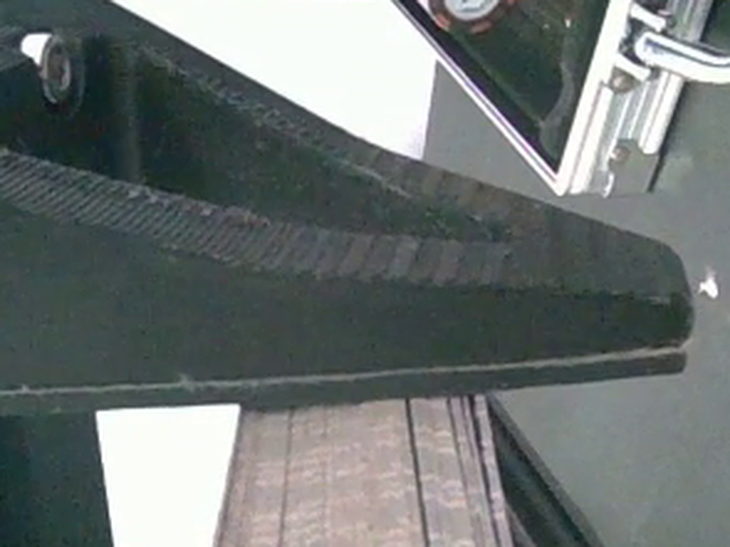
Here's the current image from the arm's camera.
I want to know how far pixel 362,300 is from pixel 402,1. (Unit: inches) Number only.
15.6
What's the distance to pixel 142,298 from the camera position, in inches? Number only.
3.3
the camera and pixel 134,370 less than 2 inches apart? True or false?
false
Tell me which of pixel 402,1 and pixel 723,55 sits nearer to the lens.
pixel 723,55
From where this photo was taken, how far away is pixel 362,300, in inches? Number only.
3.4
How far is pixel 285,271 from where the picture was taken, in inches? Number only.
3.3
what is distance of pixel 238,332 to the camera
(Unit: inches) Number only.
3.4
